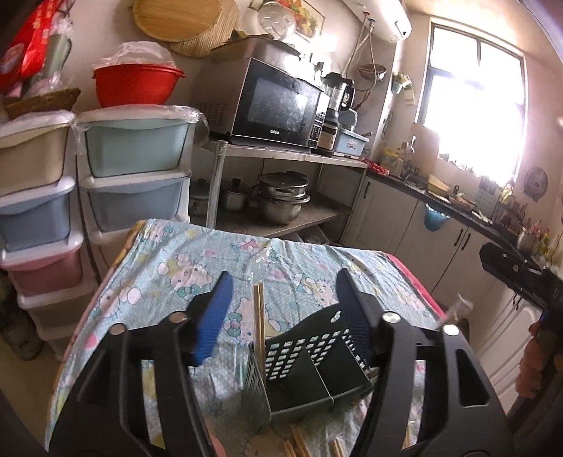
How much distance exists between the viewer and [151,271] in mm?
357

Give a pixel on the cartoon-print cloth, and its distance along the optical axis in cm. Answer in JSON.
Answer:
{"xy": [169, 266], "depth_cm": 39.3}

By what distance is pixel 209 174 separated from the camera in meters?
0.977

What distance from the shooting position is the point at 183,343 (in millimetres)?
63

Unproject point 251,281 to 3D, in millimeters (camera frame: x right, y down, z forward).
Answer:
(-59, 115, 421)

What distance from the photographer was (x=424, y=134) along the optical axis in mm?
1501

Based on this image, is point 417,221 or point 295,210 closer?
point 295,210

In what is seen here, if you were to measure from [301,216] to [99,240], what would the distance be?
958 mm

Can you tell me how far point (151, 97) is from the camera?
0.415m

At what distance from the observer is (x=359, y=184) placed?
1.454 meters

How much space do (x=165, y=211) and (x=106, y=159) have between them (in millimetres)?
244

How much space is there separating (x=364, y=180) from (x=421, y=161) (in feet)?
2.179

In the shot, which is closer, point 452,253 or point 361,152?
point 452,253

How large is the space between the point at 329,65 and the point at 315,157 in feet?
2.955

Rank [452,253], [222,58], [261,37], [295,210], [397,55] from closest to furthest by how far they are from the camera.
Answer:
[261,37]
[222,58]
[295,210]
[452,253]
[397,55]

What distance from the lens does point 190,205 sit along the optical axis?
85.9cm

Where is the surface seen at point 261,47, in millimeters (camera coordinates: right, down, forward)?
(-59, -551, 510)

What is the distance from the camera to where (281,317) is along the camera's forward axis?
1.162ft
